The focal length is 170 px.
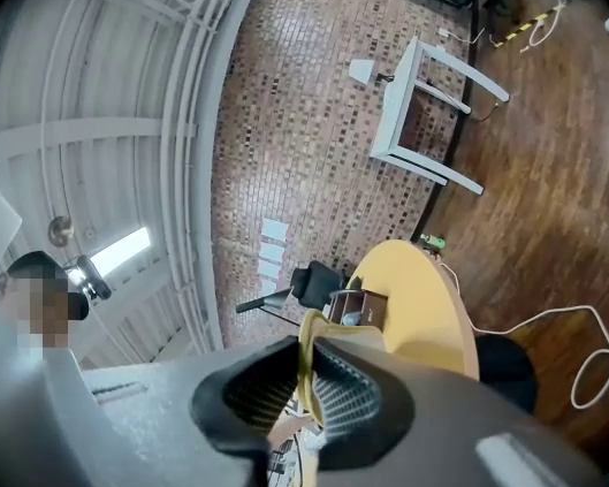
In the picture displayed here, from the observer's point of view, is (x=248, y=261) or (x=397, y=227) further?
(x=248, y=261)

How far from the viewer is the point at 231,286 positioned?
8.101 feet

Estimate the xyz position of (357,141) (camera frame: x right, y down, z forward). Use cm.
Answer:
(47.1, -92.6, 139.8)

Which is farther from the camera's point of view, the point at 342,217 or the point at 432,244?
the point at 342,217

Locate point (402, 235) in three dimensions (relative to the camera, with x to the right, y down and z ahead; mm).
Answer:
(1003, -89, 1632)

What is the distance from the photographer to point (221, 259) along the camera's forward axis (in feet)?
7.573

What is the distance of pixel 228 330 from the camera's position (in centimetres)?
302.4

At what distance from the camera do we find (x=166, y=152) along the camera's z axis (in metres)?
1.301

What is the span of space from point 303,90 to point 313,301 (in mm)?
2035

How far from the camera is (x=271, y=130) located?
1523 mm

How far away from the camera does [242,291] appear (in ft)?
8.078

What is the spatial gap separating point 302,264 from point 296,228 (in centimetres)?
44.4

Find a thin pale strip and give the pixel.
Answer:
(306, 360)

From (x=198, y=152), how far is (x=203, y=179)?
0.320m

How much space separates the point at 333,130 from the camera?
4.621 feet

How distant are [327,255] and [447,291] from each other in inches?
67.59

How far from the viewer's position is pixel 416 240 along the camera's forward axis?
62.80 inches

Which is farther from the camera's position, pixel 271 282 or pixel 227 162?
pixel 271 282
